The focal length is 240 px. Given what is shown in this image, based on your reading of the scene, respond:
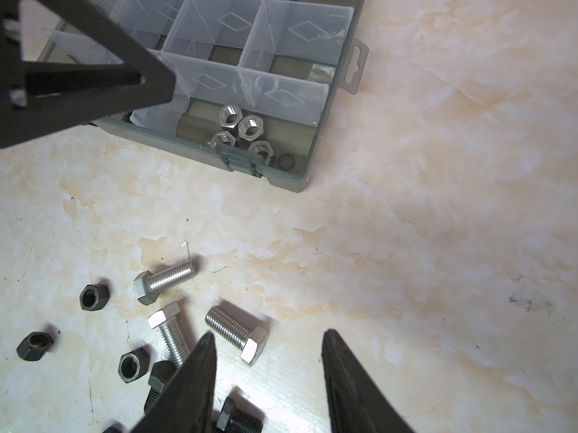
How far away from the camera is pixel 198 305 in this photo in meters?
0.211

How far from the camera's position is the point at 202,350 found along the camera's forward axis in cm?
8.2

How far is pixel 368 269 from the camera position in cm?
20.2

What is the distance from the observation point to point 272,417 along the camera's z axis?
0.625 ft

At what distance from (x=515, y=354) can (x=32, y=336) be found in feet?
1.272

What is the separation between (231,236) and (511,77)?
10.82 inches

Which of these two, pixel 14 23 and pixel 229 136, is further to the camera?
pixel 229 136

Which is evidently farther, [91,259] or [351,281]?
[91,259]

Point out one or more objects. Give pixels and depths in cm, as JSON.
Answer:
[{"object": "silver screw", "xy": [237, 336], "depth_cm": 18.8}]

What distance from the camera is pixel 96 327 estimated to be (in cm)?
21.6

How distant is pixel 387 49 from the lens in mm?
236

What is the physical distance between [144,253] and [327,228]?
0.569 feet

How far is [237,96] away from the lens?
0.708 ft

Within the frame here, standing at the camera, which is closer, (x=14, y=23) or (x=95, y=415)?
(x=14, y=23)

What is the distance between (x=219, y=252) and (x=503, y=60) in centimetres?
29.6

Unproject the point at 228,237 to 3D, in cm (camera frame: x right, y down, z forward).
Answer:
(-5.6, 1.8, 21.9)

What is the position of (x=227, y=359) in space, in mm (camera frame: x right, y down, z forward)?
(-52, 110, 201)

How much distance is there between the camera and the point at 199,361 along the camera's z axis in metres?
0.077
